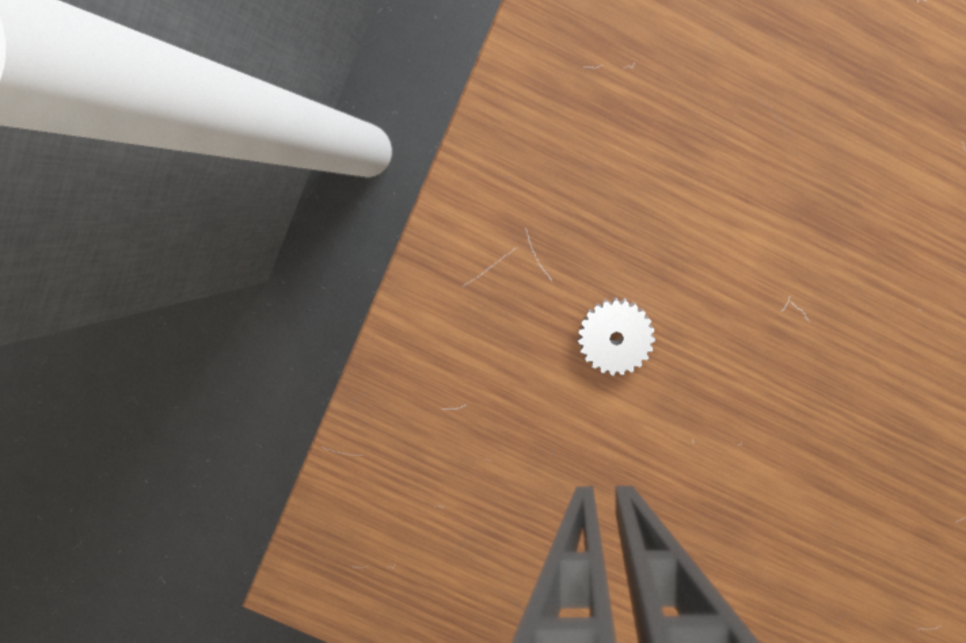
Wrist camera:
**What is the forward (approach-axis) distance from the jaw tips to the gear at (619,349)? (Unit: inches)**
9.4 in

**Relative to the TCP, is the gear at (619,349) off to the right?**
yep

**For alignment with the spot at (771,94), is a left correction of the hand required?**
nope

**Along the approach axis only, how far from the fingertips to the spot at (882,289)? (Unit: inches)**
9.7 in

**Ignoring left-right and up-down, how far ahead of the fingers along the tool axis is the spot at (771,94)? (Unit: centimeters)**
24.9 cm

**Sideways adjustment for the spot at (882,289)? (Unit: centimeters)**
right: 19.6 cm

